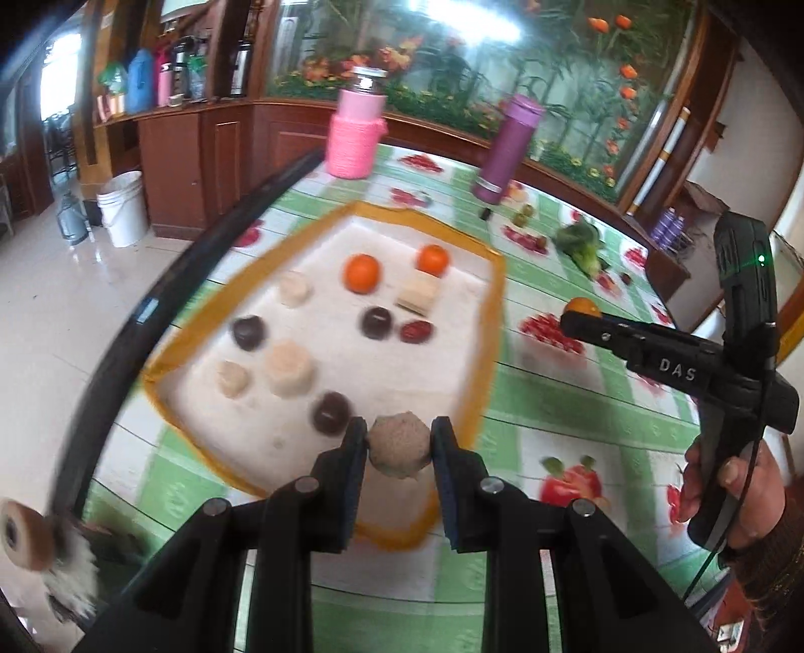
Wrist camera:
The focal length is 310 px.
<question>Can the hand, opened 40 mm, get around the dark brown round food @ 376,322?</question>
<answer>yes</answer>
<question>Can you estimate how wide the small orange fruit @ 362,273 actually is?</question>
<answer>33 mm</answer>
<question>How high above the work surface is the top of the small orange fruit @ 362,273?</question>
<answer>30 mm</answer>
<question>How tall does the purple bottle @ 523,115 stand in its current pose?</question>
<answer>201 mm</answer>
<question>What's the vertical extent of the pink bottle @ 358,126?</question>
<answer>160 mm</answer>
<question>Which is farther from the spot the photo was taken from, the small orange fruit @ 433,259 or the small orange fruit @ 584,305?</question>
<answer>the small orange fruit @ 433,259</answer>
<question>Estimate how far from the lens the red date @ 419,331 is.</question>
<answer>250 mm</answer>
